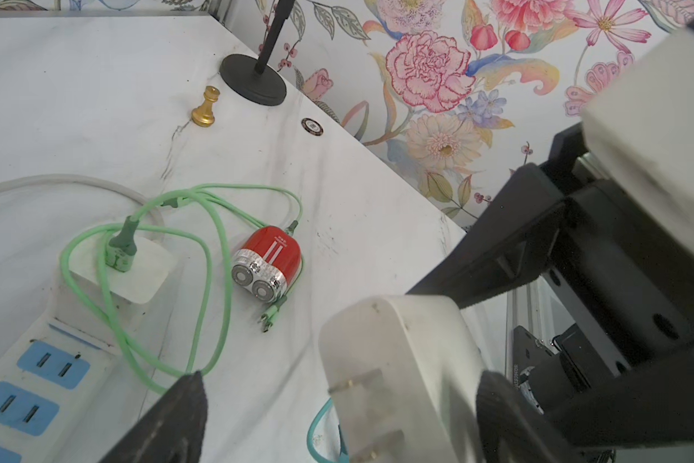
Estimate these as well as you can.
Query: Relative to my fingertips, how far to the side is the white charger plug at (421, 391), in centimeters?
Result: 1.6 centimeters right.
